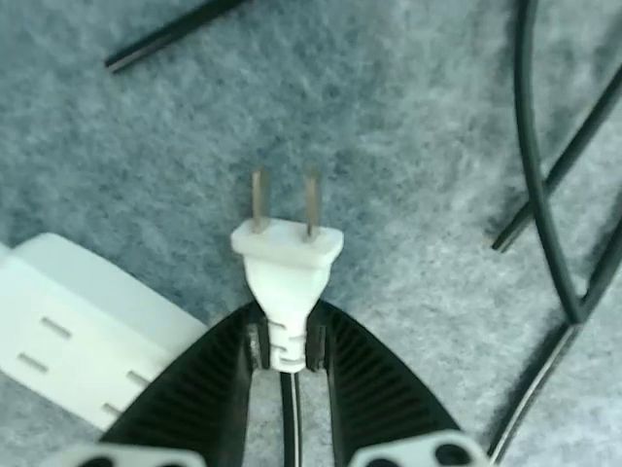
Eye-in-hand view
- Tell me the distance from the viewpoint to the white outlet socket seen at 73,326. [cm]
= 9.8
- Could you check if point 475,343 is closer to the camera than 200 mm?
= yep
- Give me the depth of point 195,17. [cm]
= 8.1
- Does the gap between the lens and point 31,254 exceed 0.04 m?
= yep
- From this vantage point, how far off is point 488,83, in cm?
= 8.9
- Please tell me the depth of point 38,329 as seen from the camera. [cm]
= 9.8
